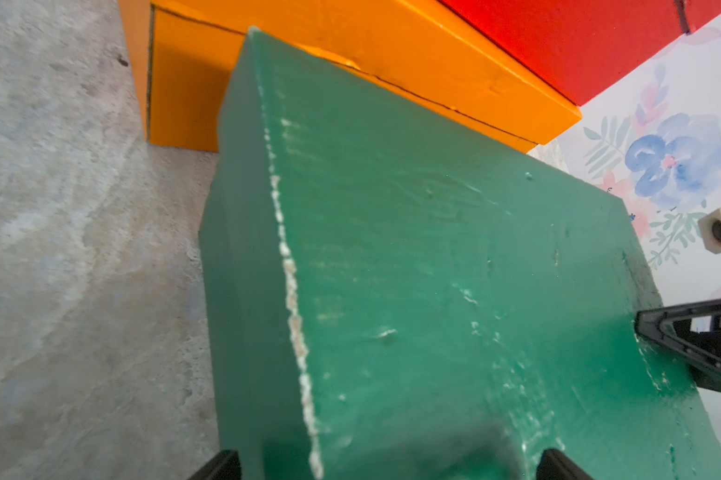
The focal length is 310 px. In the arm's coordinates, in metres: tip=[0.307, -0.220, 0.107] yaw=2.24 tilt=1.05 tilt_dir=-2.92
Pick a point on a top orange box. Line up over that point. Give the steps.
Top orange box: at (402, 43)
Where the gripper would land: (392, 461)
Offset right in the image ≈ -0.001 m
Offset up in the image ≈ 0.176 m
Image right, in the arm's axes = (cos(yaw), sin(yaw)) = (cos(2.24), sin(2.24)) = (-0.620, 0.784)
Image up, in the arm's axes = (-sin(yaw), cos(yaw)) = (-0.784, -0.620)
Move = offset right × image right + offset up × image up = -0.001 × (-0.620, 0.784) + 0.176 × (-0.784, -0.620) = (-0.137, -0.110) m
Goal = tip + move = (0.307, -0.220) + (-0.137, -0.110) = (0.170, -0.330) m
Distance to move = √((-0.137)² + (-0.110)²) = 0.176 m
Lined up before moving (within 0.02 m)? 0.176 ≥ 0.02, so no
